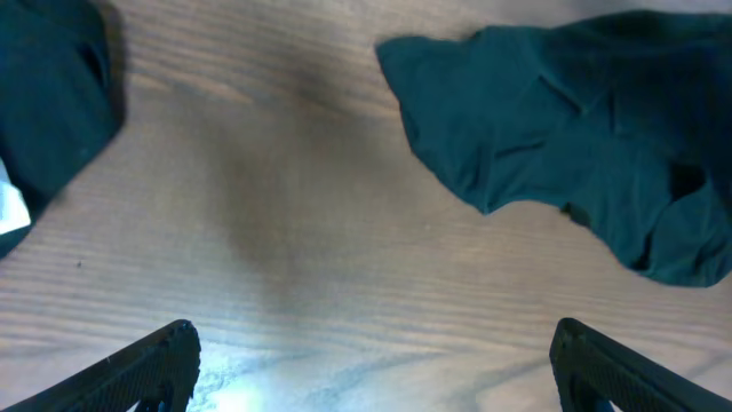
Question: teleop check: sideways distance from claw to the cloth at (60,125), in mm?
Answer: Left 188 millimeters

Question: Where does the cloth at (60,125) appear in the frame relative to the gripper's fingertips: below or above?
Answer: Above

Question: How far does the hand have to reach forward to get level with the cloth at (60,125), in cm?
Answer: 15.2 centimeters

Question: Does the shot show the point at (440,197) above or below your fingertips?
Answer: Above

